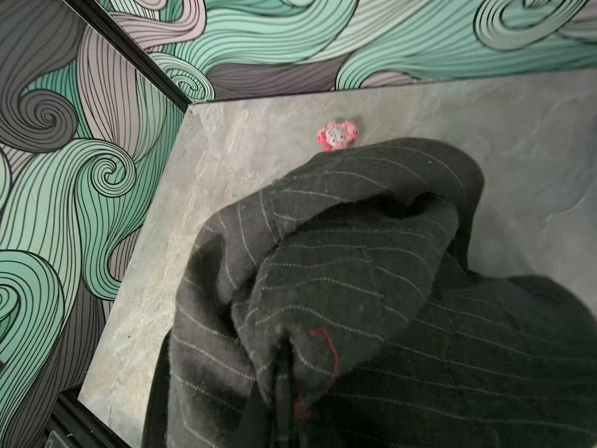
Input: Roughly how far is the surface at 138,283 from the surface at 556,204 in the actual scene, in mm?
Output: Looks like 748 mm.
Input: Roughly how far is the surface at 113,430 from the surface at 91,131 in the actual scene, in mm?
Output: Looks like 583 mm.
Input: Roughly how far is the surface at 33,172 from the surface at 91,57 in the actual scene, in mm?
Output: Looks like 259 mm.
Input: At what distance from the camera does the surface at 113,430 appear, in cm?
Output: The camera is 47.4 cm from the surface at 113,430.
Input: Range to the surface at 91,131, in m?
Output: It's roughly 0.533 m from the lens.
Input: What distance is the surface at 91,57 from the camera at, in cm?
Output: 51.4 cm or so.
